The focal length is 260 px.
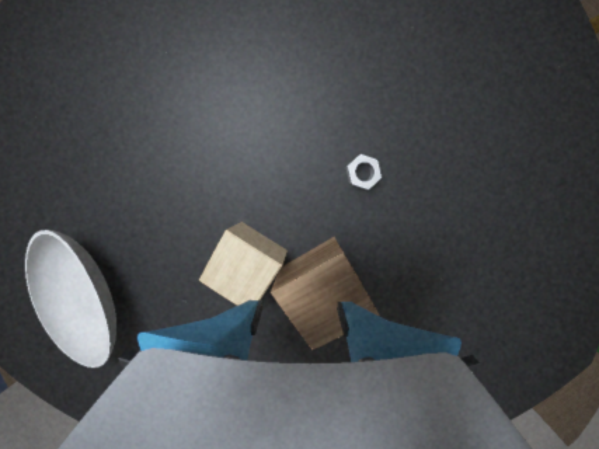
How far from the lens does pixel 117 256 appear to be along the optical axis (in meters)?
0.176

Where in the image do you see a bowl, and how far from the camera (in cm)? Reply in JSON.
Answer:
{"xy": [70, 298], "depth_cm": 18.1}

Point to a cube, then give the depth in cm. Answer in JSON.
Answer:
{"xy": [319, 292], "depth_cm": 12.9}

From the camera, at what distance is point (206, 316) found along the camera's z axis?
17.9 centimetres

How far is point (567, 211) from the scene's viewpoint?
0.517 ft

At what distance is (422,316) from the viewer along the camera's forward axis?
17.4 centimetres

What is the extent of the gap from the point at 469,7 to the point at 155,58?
0.920 feet

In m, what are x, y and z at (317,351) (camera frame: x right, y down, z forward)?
(0.014, 0.098, 0.181)

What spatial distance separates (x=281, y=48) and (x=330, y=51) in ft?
0.114

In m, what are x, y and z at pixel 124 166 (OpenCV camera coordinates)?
(-0.138, -0.044, 0.165)

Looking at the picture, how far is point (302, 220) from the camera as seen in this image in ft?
0.547

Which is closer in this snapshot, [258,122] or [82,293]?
[258,122]

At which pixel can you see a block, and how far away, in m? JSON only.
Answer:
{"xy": [243, 264], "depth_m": 0.135}

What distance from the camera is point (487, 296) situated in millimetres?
171

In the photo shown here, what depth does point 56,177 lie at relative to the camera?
0.554 ft

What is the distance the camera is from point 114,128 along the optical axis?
161 mm

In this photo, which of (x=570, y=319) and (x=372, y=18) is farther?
(x=570, y=319)

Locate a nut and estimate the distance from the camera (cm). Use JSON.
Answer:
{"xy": [372, 171], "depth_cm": 15.6}

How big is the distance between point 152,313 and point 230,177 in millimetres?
133

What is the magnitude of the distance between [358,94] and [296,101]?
0.042m
